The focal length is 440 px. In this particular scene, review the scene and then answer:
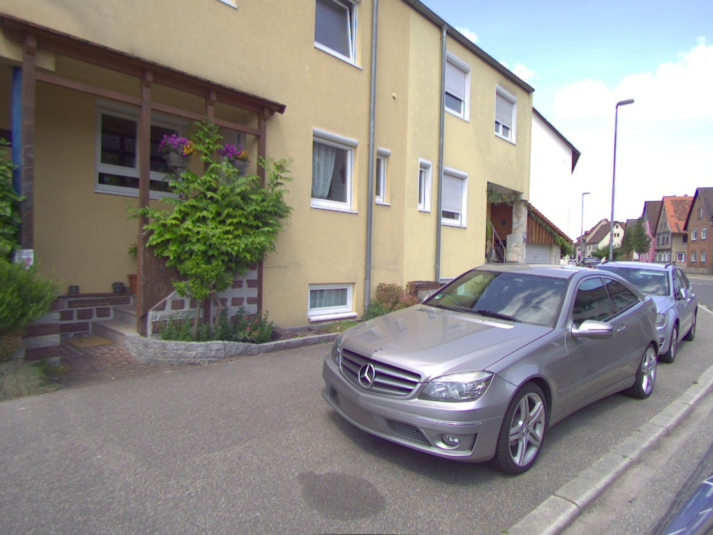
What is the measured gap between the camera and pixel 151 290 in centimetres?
565

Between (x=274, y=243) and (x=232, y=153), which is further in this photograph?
(x=274, y=243)

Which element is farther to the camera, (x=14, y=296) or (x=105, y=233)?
(x=105, y=233)

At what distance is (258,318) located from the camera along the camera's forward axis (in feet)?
21.9

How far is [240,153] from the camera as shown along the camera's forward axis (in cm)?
649

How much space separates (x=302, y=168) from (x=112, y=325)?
3730 mm

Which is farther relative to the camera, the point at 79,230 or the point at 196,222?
the point at 79,230

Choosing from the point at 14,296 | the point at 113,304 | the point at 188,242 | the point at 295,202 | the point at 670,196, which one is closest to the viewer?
the point at 14,296

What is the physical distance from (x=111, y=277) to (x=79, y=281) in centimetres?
44

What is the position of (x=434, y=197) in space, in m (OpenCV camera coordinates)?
(1.88, -1.63, 10.60)

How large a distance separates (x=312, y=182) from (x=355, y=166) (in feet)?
3.24

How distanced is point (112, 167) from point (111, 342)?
8.92 feet

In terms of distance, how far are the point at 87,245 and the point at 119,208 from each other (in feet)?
2.35

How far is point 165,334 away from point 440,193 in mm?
7151

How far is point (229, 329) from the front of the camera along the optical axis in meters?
6.02

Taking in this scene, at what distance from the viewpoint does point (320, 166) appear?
8.38 m

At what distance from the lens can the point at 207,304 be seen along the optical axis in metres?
6.28

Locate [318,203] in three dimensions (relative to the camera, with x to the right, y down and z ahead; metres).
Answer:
(-0.69, -1.12, 8.12)

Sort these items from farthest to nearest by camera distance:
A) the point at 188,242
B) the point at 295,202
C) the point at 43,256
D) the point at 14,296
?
the point at 295,202 → the point at 43,256 → the point at 188,242 → the point at 14,296

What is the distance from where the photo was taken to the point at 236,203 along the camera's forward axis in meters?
6.27

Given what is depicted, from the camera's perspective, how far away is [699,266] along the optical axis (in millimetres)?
55826

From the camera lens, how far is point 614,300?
14.2 ft

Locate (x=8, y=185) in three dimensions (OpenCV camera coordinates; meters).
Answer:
(-3.62, -0.82, 4.63)
